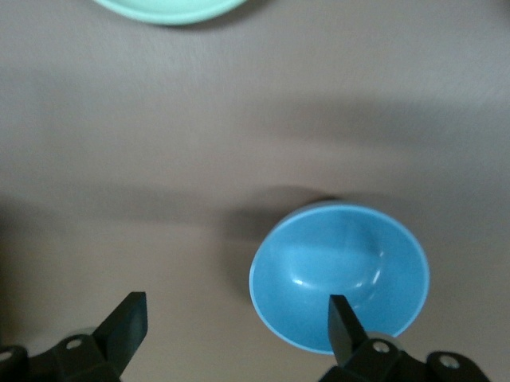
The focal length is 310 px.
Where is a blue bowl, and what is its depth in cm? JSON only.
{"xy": [330, 248], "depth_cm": 28.3}
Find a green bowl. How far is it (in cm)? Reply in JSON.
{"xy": [167, 12], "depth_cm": 22.1}
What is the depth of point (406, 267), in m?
0.25
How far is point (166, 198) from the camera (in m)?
0.28
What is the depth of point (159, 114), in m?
0.26
